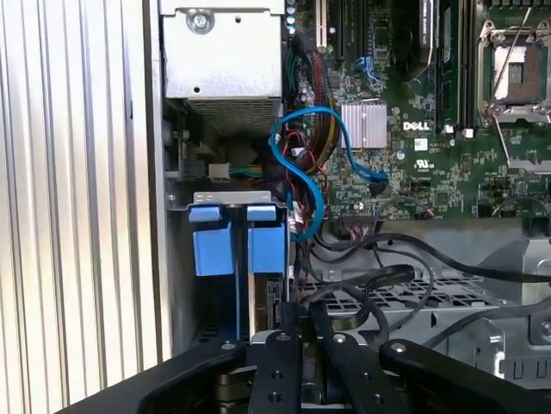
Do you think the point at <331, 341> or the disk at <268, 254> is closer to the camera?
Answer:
point at <331, 341>
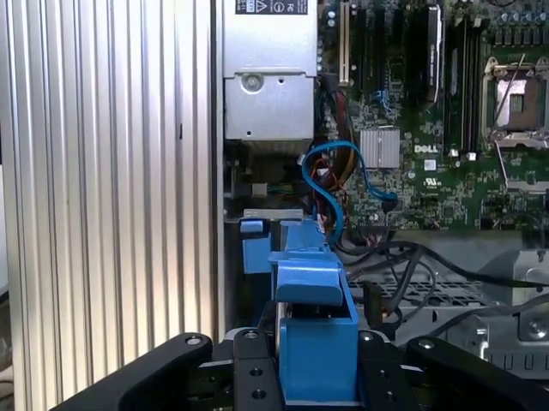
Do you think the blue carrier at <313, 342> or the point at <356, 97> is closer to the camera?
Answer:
blue carrier at <313, 342>
